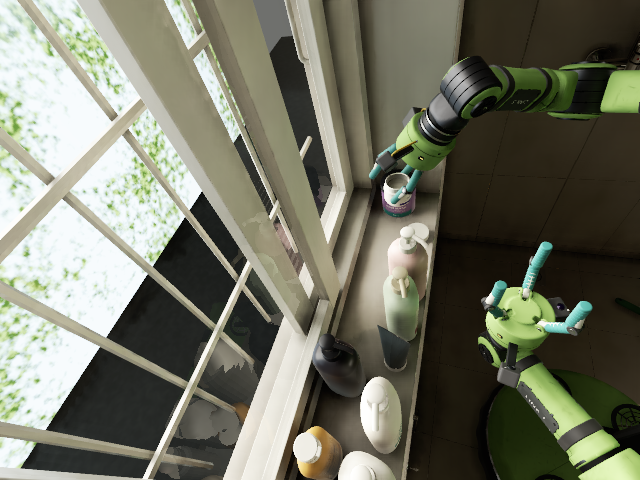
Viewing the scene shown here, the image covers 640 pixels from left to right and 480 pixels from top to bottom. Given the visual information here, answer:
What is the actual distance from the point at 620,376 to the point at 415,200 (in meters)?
1.27

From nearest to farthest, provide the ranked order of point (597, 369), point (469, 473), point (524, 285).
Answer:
point (524, 285) → point (469, 473) → point (597, 369)

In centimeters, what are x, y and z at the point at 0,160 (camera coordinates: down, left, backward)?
(-33.7, 135.4, -144.7)

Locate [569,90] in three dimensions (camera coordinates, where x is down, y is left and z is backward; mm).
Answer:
(-242, -403, -552)

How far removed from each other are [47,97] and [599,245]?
8.901ft

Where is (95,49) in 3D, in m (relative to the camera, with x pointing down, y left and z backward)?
(-0.986, 1.162, -1.766)

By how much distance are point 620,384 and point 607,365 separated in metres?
0.08

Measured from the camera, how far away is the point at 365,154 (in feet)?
2.69

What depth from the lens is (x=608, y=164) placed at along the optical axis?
1.32m

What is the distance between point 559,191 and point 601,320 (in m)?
0.61

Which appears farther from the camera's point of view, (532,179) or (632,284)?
(632,284)

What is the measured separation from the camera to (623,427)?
3.618ft

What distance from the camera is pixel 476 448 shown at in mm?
1342

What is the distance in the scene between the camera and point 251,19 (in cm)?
32.2

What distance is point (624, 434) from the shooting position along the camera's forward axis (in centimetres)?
100.1

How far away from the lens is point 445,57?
2.074 ft

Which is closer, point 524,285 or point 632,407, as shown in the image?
point 524,285

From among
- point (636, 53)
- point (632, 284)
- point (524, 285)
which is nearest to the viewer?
point (524, 285)

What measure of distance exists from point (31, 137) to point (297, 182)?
1713 mm

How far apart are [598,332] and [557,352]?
0.21 m

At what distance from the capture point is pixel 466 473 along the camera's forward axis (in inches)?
51.22

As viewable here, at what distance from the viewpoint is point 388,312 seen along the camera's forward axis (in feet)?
2.00

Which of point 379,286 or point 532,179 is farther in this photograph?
point 532,179
